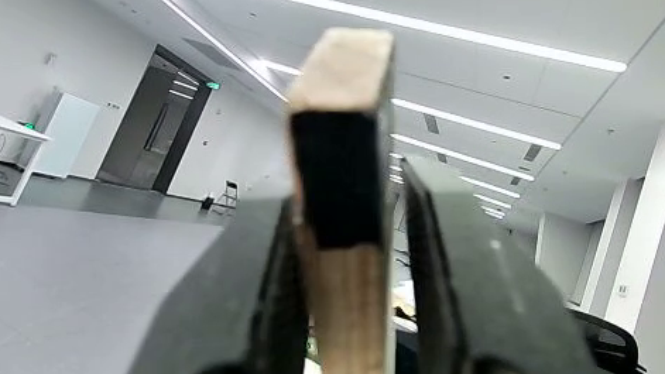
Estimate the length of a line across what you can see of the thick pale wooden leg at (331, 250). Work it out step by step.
Real span ≈ 1.4 cm
Opposite edges: (300, 251), (389, 250)
Apparent span = √((389 − 300)² + (251 − 250)²) = 89 px
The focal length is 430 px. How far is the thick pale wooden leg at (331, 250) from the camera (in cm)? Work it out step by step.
Depth = focal length × real span ÷ apparent span = 430 × 1.4 ÷ 89 = 6.8 cm
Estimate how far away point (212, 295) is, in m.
0.058
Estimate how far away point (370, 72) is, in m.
0.066
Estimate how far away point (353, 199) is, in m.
0.063
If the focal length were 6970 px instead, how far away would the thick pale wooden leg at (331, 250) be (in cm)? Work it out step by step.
Depth = focal length × real span ÷ apparent span = 6970 × 1.4 ÷ 89 = 109.6 cm
